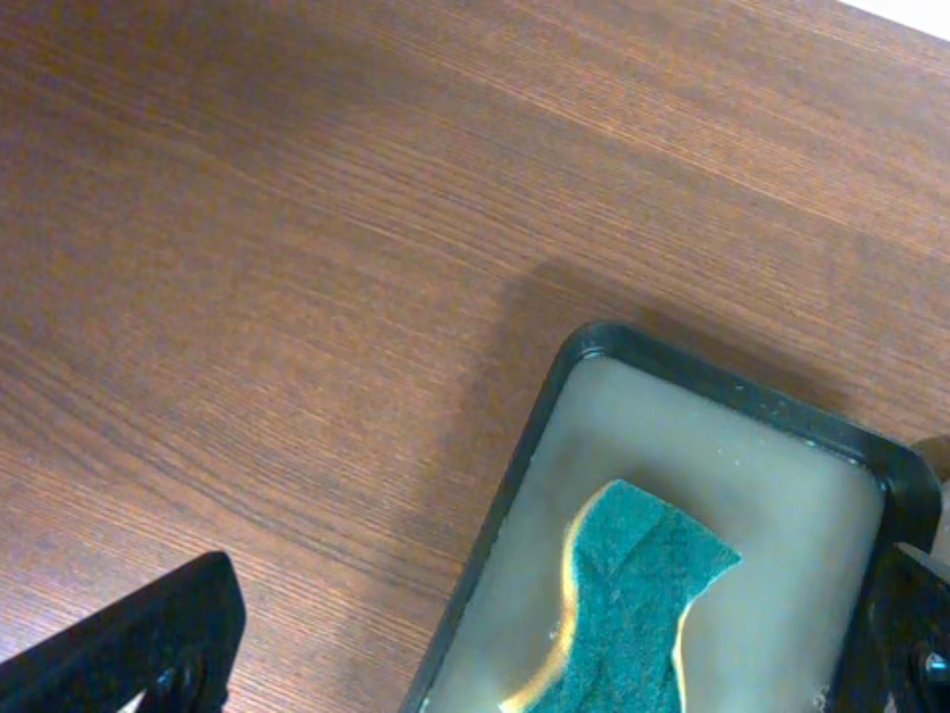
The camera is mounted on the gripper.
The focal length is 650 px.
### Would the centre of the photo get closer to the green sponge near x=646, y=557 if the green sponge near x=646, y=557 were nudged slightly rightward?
no

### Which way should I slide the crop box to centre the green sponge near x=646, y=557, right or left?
right

